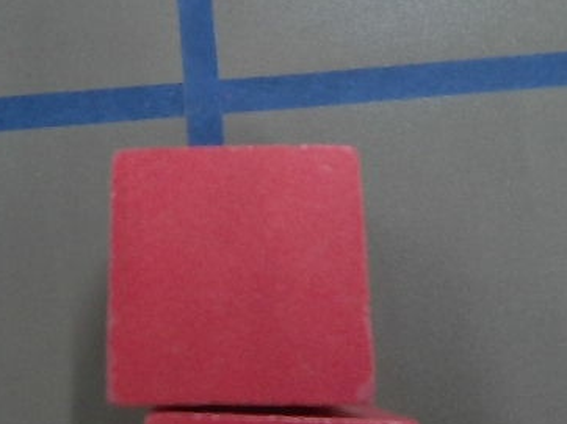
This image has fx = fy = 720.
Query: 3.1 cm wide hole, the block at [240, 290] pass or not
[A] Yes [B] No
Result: B
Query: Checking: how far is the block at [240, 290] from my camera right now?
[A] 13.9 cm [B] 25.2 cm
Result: A
